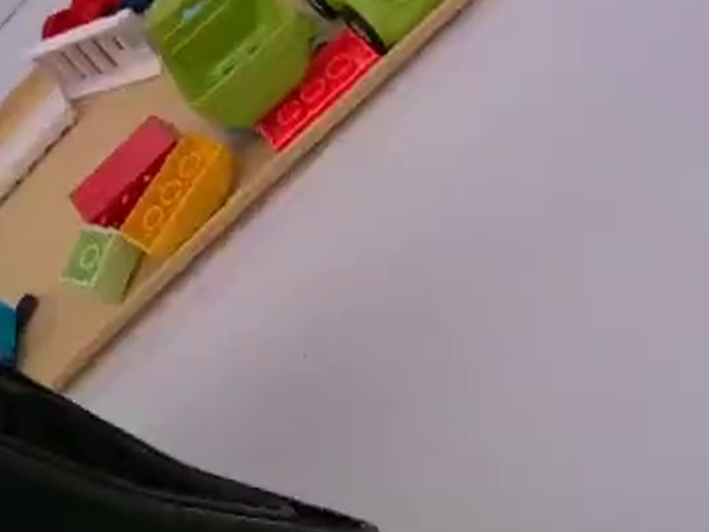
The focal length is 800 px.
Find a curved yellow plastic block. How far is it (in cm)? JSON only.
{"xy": [188, 189], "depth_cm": 39.4}
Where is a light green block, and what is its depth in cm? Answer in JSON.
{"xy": [104, 259], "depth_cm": 40.3}
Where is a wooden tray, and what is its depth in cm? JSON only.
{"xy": [27, 239], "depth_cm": 50.2}
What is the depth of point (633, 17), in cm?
30.9
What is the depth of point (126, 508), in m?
0.094
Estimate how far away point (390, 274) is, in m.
0.328
